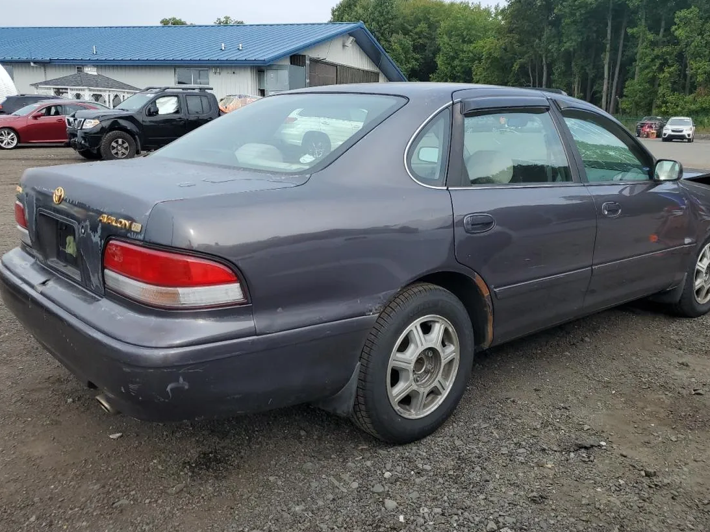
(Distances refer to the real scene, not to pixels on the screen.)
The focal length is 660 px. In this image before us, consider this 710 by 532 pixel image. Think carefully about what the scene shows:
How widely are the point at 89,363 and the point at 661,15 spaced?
6364 cm

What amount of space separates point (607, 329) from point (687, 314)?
2.21 feet

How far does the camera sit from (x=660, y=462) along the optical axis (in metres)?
2.85

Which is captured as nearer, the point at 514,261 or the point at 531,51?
the point at 514,261

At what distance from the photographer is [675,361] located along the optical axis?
13.2 feet

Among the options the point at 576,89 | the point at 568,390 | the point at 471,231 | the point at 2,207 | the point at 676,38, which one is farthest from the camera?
the point at 576,89

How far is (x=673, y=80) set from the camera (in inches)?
2122

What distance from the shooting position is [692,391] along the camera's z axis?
3578 mm

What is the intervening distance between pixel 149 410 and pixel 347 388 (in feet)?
2.58

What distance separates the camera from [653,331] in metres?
4.55

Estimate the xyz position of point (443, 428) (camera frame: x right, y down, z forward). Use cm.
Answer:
(42, 77, 311)

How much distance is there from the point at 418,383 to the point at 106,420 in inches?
58.0

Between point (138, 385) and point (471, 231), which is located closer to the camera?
point (138, 385)

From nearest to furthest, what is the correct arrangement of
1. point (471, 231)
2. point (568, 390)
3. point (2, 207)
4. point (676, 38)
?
point (471, 231) < point (568, 390) < point (2, 207) < point (676, 38)

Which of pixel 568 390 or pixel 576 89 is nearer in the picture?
pixel 568 390

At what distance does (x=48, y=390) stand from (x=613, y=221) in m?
3.18

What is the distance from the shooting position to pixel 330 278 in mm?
2499

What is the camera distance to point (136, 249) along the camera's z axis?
232cm

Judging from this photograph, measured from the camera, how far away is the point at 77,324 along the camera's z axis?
248 cm

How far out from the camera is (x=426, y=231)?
9.16 feet

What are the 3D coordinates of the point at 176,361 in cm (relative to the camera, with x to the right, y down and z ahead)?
(-60, 32, 223)

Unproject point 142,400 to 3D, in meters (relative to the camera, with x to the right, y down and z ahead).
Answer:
(-0.73, 0.46, 2.29)

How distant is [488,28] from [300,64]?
2098 inches
